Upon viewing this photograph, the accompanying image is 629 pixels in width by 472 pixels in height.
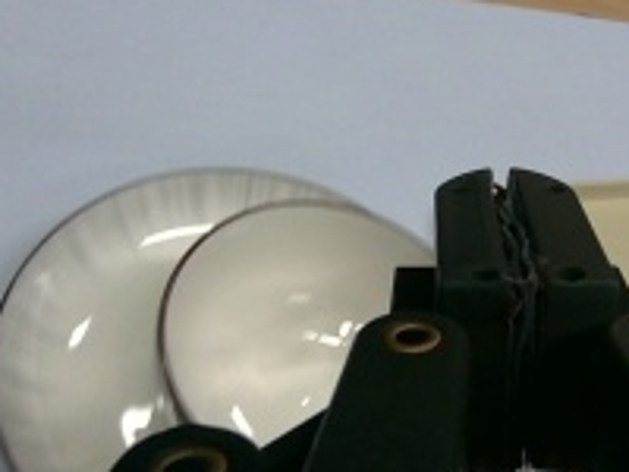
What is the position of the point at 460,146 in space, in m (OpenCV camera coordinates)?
(0.094, -0.058, 0.430)

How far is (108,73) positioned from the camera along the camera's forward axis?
0.386m

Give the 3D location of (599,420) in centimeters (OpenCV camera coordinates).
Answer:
(3.3, 2.1, 7.5)

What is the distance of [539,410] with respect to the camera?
82 millimetres

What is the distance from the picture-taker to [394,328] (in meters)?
0.075

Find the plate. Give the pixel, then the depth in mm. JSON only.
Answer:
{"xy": [64, 338], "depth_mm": 272}

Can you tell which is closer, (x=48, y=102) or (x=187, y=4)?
(x=48, y=102)

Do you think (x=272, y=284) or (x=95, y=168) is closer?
(x=272, y=284)

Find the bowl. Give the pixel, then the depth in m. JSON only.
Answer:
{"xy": [287, 316], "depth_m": 0.257}

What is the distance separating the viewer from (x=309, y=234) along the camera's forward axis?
0.267 metres

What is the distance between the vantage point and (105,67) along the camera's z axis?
38.9 centimetres

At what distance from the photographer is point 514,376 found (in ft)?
0.267

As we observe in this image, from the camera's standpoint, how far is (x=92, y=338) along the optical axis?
0.279 metres

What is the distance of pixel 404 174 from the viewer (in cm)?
39.9

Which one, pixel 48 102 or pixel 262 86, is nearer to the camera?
pixel 48 102

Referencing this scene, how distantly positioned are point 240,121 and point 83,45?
9.4 centimetres

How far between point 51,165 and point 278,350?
159mm

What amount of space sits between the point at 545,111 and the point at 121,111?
29.4 centimetres
